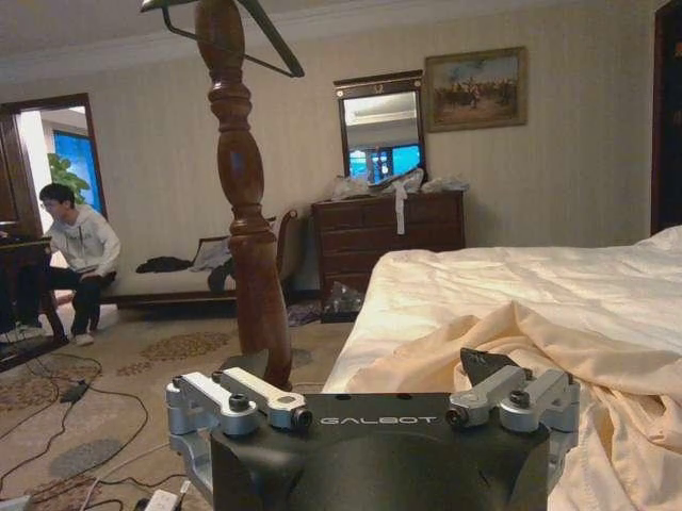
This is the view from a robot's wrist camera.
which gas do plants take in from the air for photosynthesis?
carbon dioxide
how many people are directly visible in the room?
just one
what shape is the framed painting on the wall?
rectangular
What's the camera's distance to the cream fabric at x=512, y=341? [meters]
0.47 m
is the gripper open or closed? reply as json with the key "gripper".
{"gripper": "open"}
what depth is point x=77, y=419 at
[meters]
1.91 m
